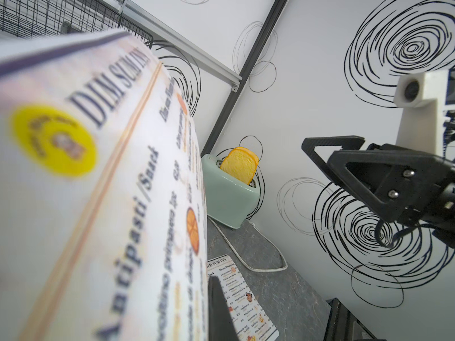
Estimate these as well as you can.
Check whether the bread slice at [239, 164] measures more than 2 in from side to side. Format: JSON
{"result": true}
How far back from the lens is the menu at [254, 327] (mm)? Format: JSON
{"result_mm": 428}
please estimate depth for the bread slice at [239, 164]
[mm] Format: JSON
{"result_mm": 611}
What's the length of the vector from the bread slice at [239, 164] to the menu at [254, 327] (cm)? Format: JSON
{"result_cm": 39.6}
